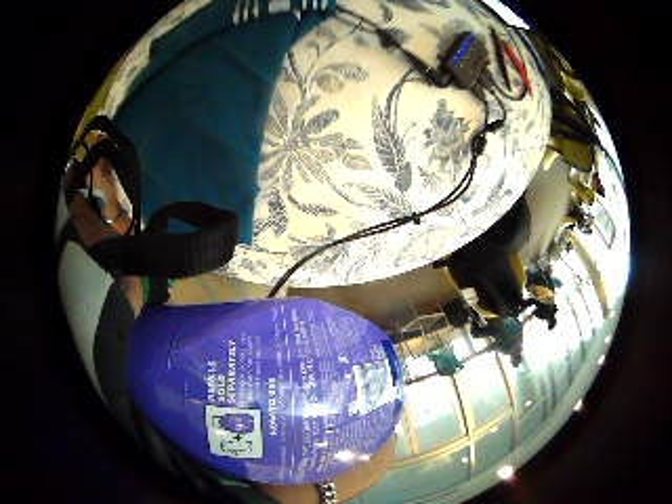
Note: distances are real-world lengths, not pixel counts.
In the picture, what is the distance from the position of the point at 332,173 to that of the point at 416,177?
0.313ft

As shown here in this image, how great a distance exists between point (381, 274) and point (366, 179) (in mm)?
165

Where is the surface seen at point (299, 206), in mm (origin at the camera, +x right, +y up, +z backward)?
(-47, 39, -175)

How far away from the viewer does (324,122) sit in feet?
0.411

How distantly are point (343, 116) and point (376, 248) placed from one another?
0.562 feet

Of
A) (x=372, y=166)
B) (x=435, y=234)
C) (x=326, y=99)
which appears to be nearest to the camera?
(x=326, y=99)

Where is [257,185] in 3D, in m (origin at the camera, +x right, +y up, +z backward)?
(-0.088, 0.058, -0.151)

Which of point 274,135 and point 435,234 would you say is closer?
point 274,135

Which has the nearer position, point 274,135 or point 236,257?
point 274,135

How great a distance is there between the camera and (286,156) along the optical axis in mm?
140

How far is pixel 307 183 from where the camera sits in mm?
160

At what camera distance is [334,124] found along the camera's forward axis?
0.128m

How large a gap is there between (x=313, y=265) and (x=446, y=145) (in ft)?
0.765

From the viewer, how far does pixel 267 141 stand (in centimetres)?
12.7

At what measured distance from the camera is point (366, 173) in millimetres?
160

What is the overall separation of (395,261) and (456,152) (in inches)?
7.09

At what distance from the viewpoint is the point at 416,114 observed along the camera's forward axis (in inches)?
4.88

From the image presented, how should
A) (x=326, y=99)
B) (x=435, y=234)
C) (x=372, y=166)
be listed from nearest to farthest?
(x=326, y=99), (x=372, y=166), (x=435, y=234)

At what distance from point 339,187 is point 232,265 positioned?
0.197m

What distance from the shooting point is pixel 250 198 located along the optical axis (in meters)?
0.154

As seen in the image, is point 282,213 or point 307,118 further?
point 282,213

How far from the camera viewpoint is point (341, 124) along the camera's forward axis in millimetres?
128

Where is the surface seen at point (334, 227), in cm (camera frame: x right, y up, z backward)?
(-0.8, 1.7, -19.9)
